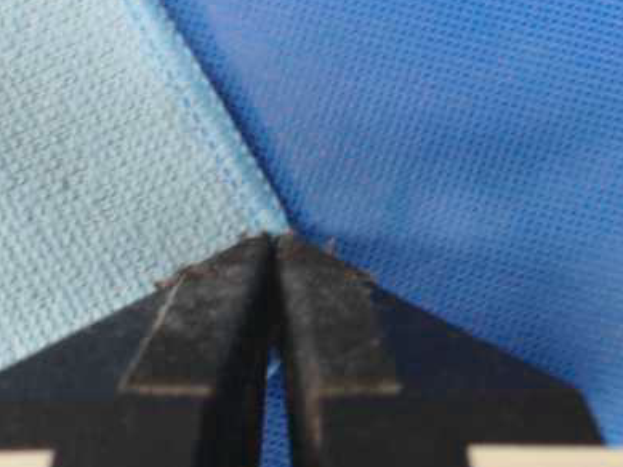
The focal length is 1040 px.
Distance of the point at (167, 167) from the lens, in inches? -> 6.1 in
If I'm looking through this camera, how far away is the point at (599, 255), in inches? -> 5.7 in
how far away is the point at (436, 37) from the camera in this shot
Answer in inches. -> 5.6 in
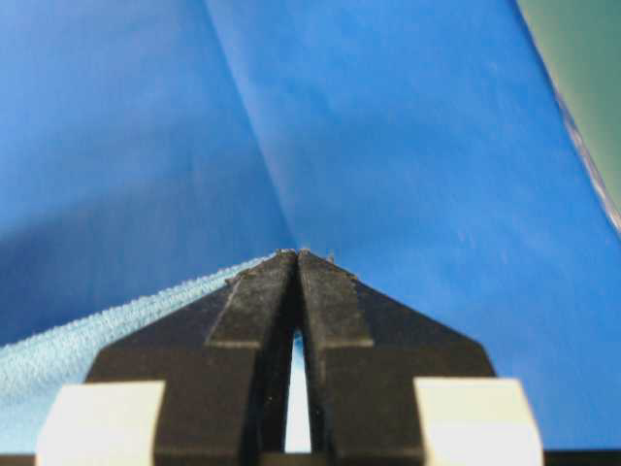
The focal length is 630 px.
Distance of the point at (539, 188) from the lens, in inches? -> 11.6 in
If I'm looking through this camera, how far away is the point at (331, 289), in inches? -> 4.5 in
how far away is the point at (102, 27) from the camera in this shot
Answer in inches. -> 12.1 in
